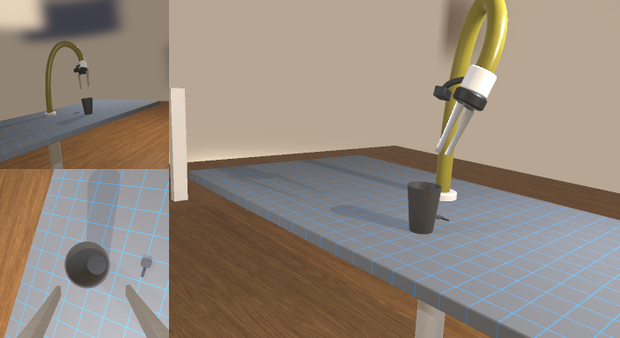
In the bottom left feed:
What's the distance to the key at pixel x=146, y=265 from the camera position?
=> It's 26.8 cm away.
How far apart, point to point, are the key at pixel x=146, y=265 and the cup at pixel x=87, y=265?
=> 13.9 cm
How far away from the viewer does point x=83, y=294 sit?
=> Looks like 30.5 cm.
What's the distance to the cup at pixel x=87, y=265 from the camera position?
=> About 30.6 cm.
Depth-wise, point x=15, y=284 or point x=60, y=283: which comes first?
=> Point x=60, y=283 is closer.
